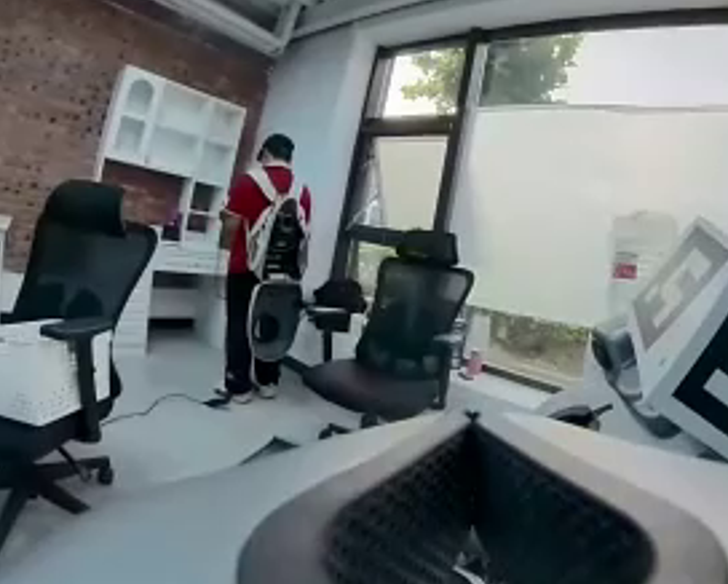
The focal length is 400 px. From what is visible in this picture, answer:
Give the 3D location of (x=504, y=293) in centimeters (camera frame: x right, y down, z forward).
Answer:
(82.2, 2.2, 230.3)

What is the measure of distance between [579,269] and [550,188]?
49.5 cm

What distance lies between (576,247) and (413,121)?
1.47 m

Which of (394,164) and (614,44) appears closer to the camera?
(614,44)

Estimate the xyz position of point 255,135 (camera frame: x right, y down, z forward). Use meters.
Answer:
(-1.013, -1.363, 3.512)

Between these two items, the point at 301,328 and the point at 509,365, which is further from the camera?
the point at 301,328

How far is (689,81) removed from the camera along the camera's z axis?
1433 millimetres

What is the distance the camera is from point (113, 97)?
2648 mm

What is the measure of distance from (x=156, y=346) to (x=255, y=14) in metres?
2.79

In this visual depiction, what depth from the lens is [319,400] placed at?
258.8cm

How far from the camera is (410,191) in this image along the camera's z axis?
2761mm

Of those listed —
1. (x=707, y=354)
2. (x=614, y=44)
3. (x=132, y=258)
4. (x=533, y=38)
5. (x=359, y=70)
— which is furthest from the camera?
(x=359, y=70)

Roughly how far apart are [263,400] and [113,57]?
260.2 cm

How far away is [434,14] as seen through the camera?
7.333ft

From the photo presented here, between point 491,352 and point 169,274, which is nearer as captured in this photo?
point 491,352

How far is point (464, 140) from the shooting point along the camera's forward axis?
7.946 feet

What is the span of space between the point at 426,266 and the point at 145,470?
153.9 centimetres

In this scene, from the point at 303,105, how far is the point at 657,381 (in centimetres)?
336.3

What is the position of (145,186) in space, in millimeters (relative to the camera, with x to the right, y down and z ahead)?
(-1686, -743, 2983)

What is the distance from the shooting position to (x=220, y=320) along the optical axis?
10.324ft

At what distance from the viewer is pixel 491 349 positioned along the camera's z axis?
241.3 cm

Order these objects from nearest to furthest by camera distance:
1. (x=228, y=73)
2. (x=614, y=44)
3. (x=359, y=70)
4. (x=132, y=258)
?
(x=132, y=258) < (x=614, y=44) < (x=359, y=70) < (x=228, y=73)

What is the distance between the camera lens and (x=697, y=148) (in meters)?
1.45
